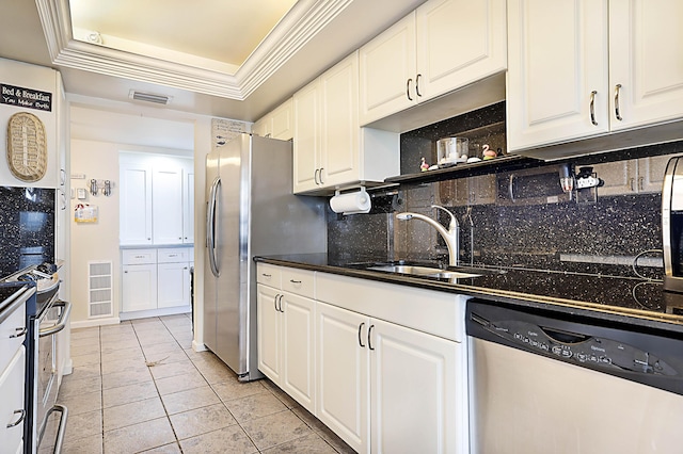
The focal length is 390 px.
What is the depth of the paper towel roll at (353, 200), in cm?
257.0
